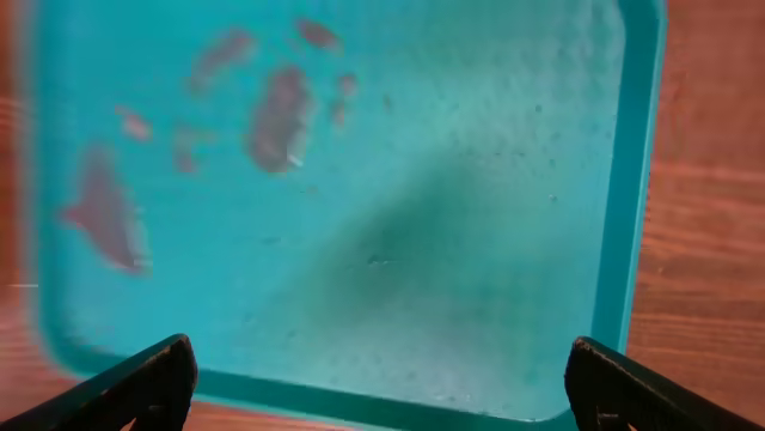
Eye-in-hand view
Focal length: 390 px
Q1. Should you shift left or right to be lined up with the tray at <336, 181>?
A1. left

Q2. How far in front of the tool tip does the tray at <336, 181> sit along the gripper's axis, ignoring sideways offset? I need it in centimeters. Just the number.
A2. 17.5

